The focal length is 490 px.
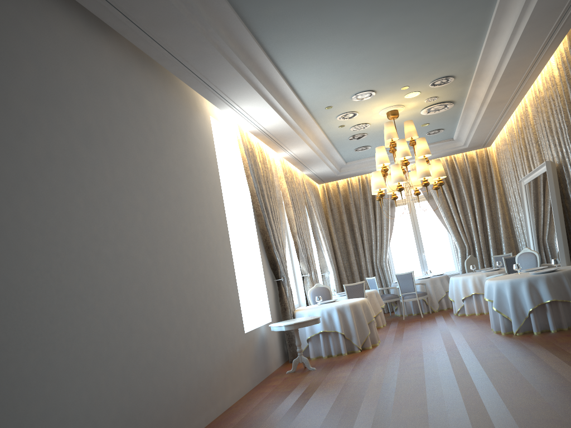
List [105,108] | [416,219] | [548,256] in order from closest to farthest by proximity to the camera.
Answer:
1. [105,108]
2. [548,256]
3. [416,219]

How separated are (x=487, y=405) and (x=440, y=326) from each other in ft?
17.9

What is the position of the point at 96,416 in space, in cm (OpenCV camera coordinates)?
(-143, 153, 375)

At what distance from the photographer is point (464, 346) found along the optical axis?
7.29 m

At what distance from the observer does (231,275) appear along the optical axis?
23.1 feet

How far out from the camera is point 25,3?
3924 mm

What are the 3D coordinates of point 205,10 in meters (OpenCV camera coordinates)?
(-0.81, -2.06, 5.01)

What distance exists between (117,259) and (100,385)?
110cm

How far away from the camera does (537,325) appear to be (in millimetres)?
7255

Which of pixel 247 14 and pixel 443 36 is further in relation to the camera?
pixel 443 36

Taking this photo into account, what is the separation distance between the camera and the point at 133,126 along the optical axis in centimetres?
520

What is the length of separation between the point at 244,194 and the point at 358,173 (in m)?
6.27

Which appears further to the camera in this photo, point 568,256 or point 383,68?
point 568,256

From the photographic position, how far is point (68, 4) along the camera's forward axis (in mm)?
4495

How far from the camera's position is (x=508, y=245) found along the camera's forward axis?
13.4m

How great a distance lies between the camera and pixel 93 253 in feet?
13.5

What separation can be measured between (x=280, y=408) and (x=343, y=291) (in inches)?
353

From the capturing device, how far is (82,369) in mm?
3701

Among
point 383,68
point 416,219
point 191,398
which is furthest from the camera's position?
point 416,219

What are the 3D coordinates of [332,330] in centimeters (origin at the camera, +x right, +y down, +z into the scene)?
(80, 199, 844)

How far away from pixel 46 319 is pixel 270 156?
7414 millimetres

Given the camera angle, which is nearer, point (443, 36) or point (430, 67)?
point (443, 36)

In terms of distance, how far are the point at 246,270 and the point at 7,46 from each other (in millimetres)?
5612
